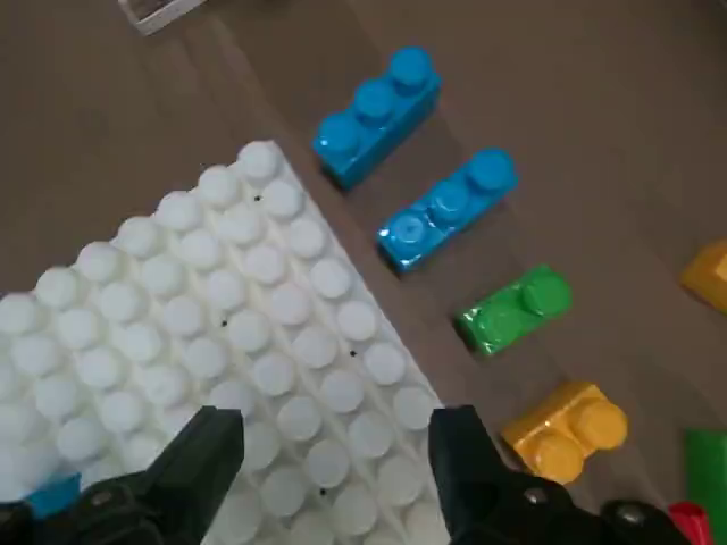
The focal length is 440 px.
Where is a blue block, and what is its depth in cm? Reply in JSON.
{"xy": [357, 136], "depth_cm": 27.6}
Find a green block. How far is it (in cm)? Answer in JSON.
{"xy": [536, 298], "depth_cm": 25.4}
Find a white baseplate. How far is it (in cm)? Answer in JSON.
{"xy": [225, 300], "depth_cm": 28.2}
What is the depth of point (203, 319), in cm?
28.5
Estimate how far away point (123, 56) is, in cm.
35.0
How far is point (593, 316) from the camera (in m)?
0.305
